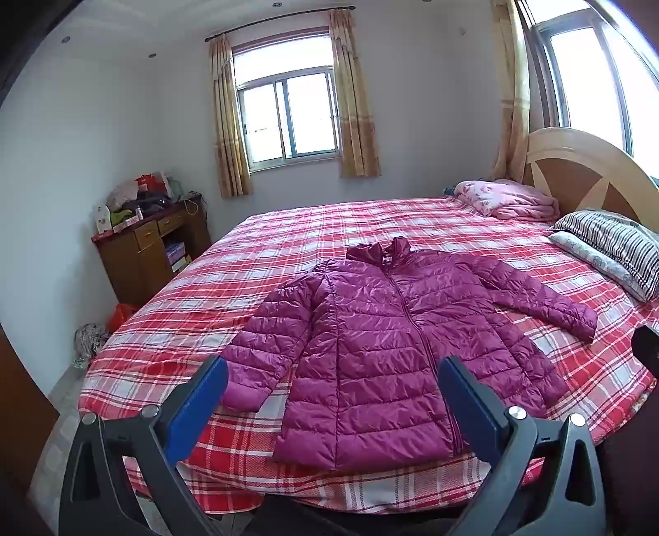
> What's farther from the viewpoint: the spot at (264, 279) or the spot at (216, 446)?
the spot at (264, 279)
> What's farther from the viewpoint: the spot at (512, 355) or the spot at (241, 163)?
the spot at (241, 163)
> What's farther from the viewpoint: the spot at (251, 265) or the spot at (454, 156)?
the spot at (454, 156)
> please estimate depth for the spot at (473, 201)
110 centimetres
